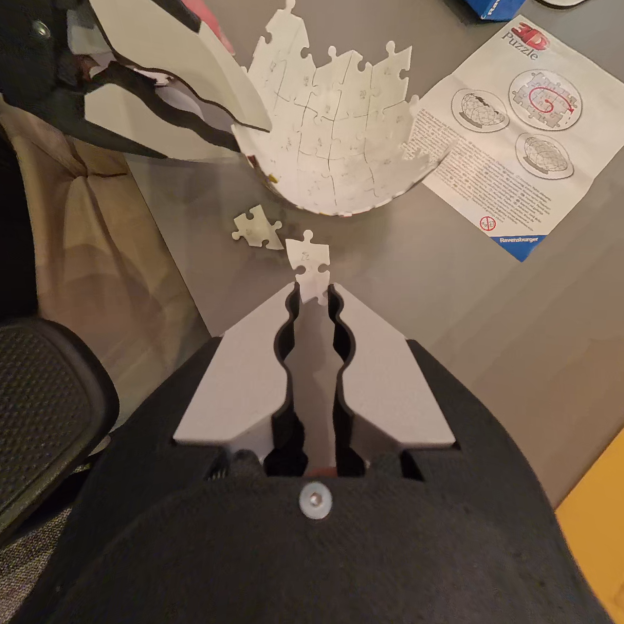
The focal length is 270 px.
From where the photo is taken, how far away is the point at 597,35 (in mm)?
255

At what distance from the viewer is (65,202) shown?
9.10 inches

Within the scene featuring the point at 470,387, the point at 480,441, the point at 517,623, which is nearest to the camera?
the point at 517,623

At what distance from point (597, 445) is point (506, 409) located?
0.060 metres

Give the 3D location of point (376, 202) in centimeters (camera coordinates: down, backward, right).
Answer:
(-6.7, -16.6, 3.9)

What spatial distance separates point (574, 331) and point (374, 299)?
0.142 metres

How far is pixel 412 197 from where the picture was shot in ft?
0.700

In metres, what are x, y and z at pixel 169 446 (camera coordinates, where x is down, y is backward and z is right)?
(0.030, -0.062, -0.032)

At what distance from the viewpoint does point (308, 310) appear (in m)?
0.192

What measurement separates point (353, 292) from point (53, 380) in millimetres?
166

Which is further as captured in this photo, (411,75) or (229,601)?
(411,75)

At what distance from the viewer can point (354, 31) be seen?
250mm

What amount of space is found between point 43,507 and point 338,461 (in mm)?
245

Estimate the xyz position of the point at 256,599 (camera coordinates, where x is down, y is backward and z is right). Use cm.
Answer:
(4.1, -3.9, -0.8)

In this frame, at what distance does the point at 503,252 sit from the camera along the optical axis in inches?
8.03

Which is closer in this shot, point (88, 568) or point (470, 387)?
point (88, 568)

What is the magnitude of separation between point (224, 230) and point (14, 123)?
0.613 feet

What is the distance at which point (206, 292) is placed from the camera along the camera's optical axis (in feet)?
0.634

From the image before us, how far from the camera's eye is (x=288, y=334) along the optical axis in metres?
0.104

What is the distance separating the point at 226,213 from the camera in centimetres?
20.7

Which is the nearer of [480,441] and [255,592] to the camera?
[255,592]

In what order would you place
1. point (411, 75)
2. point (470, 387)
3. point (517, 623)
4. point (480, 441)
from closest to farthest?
point (517, 623), point (480, 441), point (470, 387), point (411, 75)

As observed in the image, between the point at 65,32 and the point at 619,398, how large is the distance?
374 mm
